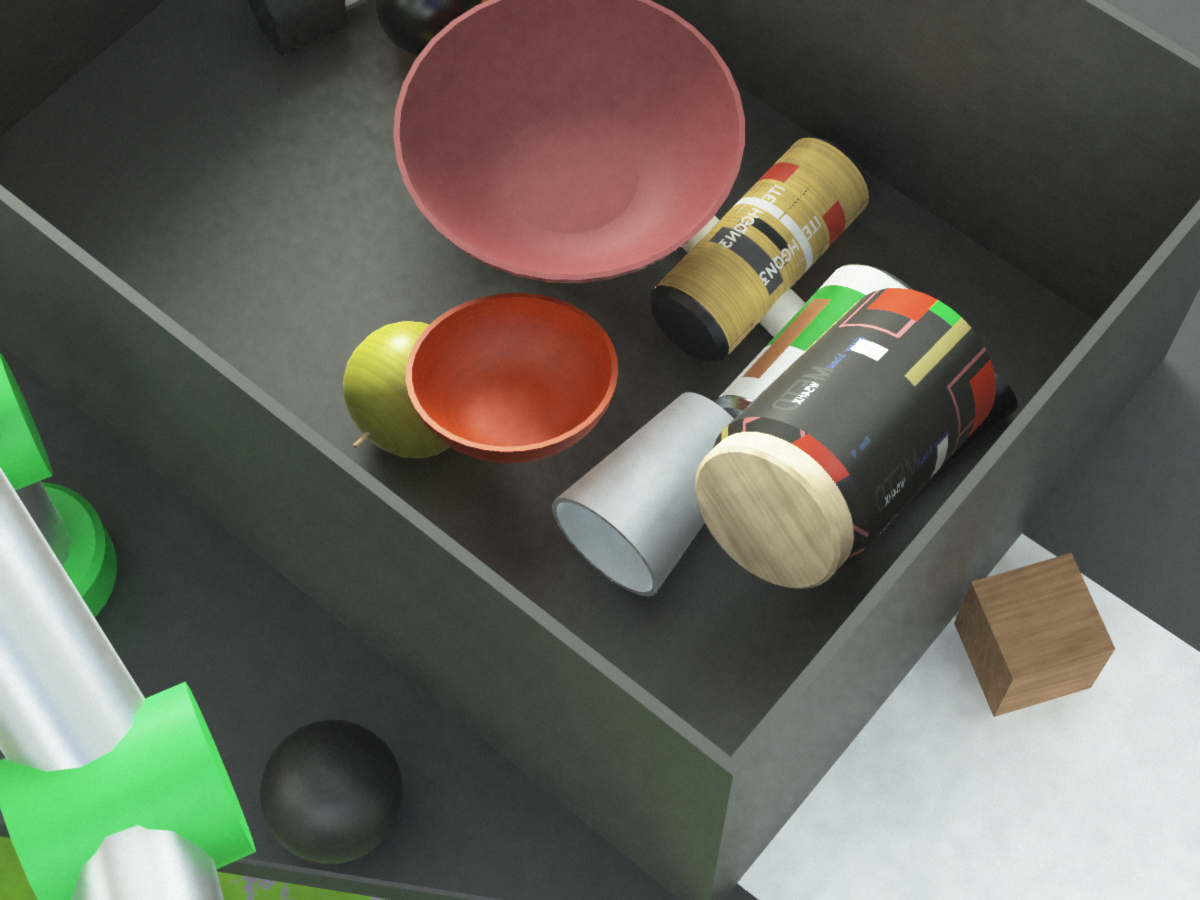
What is the Euclidean distance between the bowl at x=569, y=135 and the ball at x=331, y=791? 0.362 metres
Between the point at x=714, y=751 and the cube at x=1033, y=634, how far is it? 0.261 metres
What is the distance between the camera and the bowl at x=569, y=135? 1.028 metres
Could you figure out which of the point at x=714, y=751 and the ball at x=331, y=791 is farther away? The ball at x=331, y=791
Depth of the point at x=527, y=195 from the viewer? 1.013 metres
So how far away from us is the cube at x=1033, y=634 in this picture? 0.941 metres
Camera distance of the point at x=360, y=810? 0.897 metres
Depth estimate for the point at x=857, y=145, please. 1.114 metres
